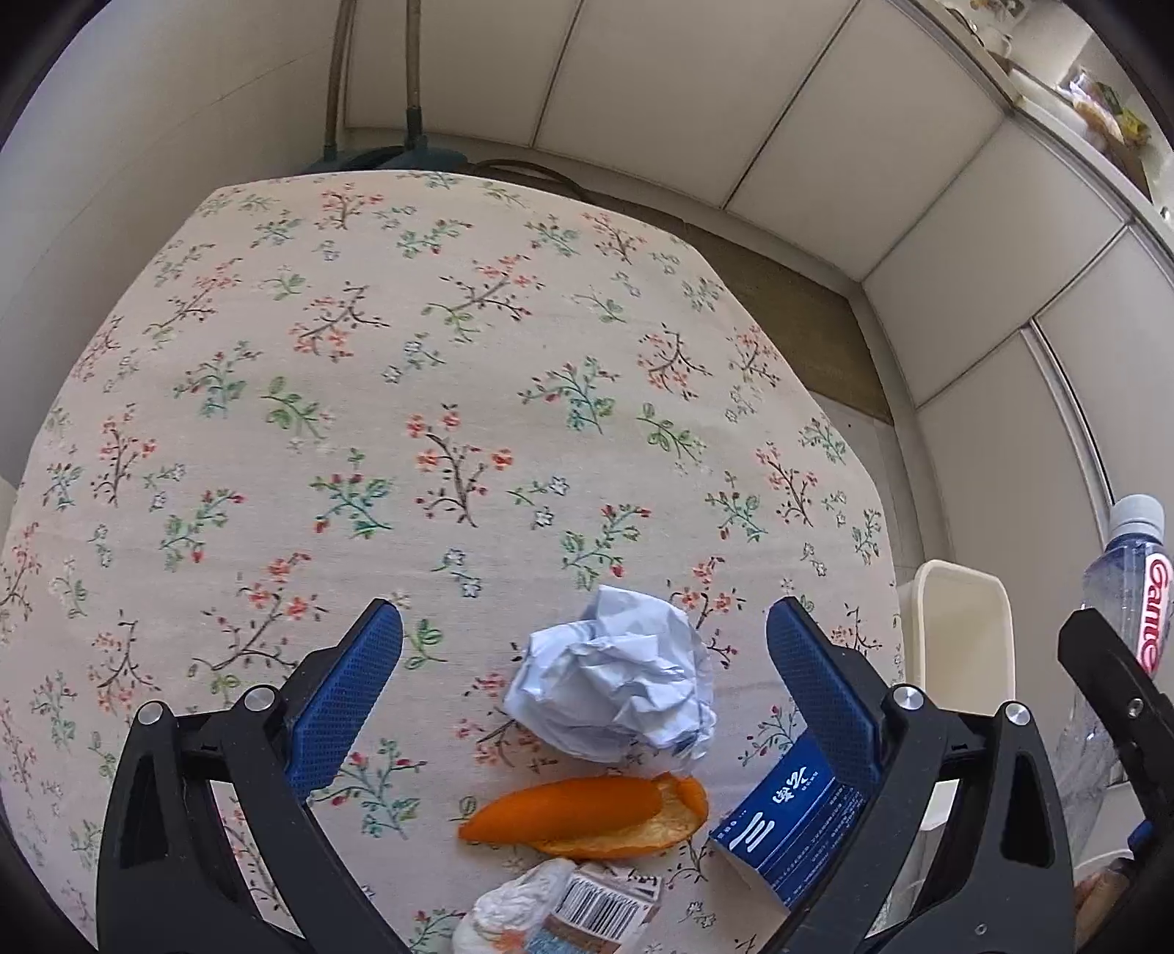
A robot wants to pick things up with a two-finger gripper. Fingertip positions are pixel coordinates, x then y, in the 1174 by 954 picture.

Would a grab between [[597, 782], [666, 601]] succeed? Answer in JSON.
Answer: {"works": true}

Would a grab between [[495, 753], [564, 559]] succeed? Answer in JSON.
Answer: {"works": false, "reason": "slips"}

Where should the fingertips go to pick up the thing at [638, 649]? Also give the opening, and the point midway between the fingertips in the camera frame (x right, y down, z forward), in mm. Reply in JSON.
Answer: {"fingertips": [[606, 771], [671, 575]], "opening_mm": 80, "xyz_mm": [20, 70, 154]}

